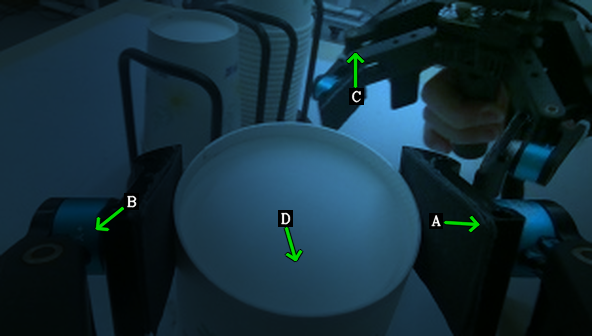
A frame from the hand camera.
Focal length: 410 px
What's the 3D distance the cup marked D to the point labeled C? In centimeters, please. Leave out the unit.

17.5

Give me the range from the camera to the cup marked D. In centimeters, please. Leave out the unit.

7.9

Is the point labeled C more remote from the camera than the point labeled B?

Yes.

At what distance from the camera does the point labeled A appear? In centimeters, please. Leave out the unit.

7.6

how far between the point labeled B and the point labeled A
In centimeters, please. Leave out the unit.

7.1

